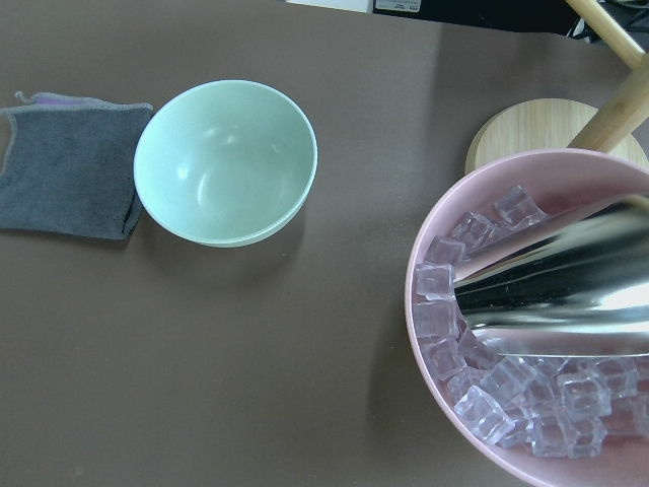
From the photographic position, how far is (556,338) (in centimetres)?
26.9

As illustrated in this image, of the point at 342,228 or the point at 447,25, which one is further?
the point at 447,25

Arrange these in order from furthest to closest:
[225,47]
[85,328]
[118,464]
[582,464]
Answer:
[225,47], [85,328], [118,464], [582,464]

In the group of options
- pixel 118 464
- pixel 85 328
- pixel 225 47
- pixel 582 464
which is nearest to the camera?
pixel 582 464

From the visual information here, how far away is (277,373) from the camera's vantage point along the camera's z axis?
345 millimetres

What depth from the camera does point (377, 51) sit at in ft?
1.433

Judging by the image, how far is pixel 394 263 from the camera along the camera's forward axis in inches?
14.58

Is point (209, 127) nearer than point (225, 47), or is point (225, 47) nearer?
point (209, 127)

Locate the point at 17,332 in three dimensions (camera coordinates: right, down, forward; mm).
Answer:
(-237, 70, 360)

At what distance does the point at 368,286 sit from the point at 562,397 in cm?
14.9

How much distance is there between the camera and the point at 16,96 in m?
0.429

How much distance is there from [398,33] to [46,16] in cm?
34.6

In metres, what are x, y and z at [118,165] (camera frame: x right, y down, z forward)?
(-0.175, -0.064, 0.396)

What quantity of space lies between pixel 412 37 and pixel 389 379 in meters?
0.312

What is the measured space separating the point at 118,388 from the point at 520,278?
0.289 metres

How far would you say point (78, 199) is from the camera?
1.267 feet

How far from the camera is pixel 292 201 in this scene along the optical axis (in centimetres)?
35.9

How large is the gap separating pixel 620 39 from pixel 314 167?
0.198 m

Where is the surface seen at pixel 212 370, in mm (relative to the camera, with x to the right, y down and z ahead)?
(-84, 95, 347)

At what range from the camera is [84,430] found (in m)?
0.336

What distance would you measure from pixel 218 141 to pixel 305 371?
0.197m

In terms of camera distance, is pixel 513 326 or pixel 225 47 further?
pixel 225 47

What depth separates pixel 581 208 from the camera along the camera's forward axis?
28.6cm
